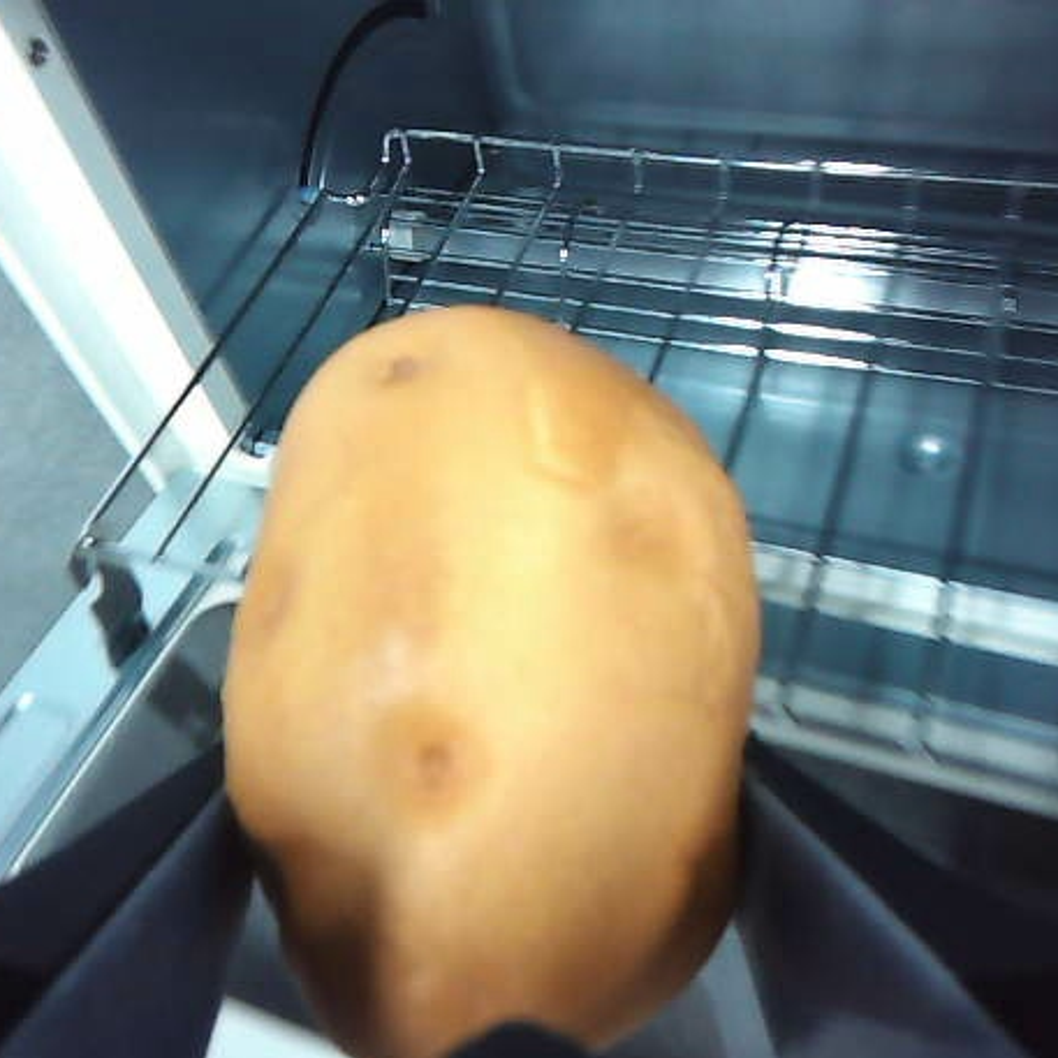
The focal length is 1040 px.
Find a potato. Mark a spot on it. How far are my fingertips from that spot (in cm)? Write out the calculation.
Where the fingertips would meet: at (503, 753), depth ~ 13.4 cm
Potato: at (498, 681), depth ~ 8.8 cm
Forward = object depth - fingertip depth = 8.8 - 13.4 = -4.6 cm
Right of the fingertips ~ 0.0 cm
Down from the fingertips ~ -1.5 cm
Distance = sqrt(forward**2 + right**2 + down**2) = sqrt((-4.6)**2 + 0.0**2 + (-1.5)**2) = 4.8 cm
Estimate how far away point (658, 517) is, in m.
0.099
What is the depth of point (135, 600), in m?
0.284
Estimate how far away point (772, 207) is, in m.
0.342
